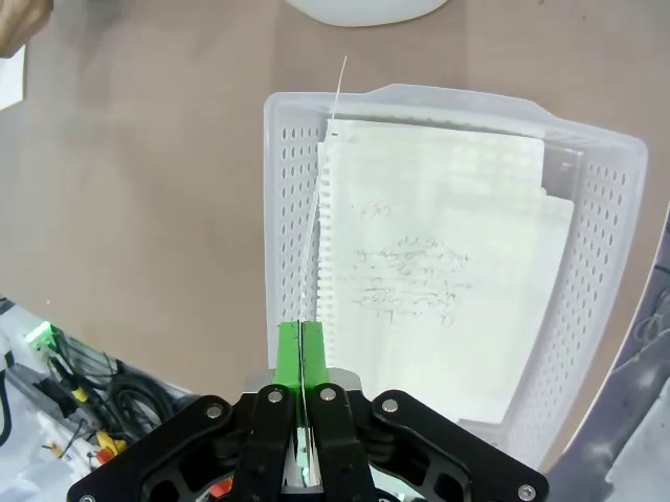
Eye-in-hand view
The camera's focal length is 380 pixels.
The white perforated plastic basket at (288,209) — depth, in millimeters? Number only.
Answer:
237
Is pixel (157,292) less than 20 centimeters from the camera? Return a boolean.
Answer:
False
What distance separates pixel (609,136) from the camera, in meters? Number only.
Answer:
0.152
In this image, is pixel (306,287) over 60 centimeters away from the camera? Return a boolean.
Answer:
False
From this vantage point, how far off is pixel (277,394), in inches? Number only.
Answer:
4.0
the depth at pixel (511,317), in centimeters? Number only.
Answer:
27.1
